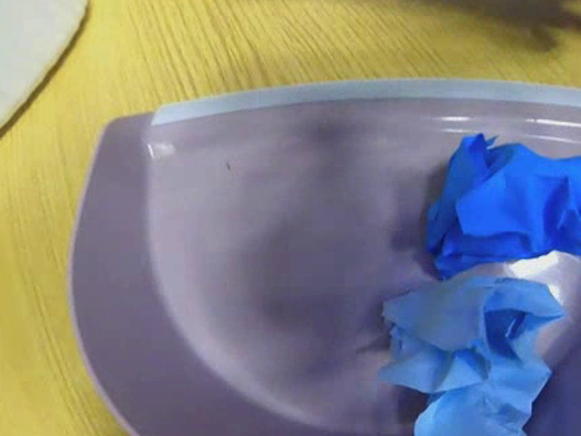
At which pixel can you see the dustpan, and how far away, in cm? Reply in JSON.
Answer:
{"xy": [271, 267], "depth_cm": 13.1}

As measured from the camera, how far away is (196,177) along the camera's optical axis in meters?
0.141

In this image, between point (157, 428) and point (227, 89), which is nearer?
point (157, 428)

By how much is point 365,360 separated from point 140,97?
0.152m

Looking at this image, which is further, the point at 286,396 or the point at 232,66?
the point at 232,66

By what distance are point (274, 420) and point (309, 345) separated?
1.14 inches

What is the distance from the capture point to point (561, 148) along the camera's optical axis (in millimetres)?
120

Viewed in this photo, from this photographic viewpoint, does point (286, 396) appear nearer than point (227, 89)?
Yes

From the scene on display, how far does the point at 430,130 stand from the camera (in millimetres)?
128

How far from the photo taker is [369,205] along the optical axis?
129 mm

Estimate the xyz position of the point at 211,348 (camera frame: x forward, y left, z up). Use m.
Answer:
(0.128, 0.026, -0.046)

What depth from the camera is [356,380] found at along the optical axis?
0.117m

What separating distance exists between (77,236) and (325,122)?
0.087m

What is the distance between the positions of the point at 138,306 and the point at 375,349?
0.076 meters

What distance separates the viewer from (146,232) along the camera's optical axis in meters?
0.139

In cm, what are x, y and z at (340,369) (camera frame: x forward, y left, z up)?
(11.9, -1.4, -5.1)

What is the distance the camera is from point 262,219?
13.5 centimetres

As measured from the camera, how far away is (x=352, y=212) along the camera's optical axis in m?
0.130
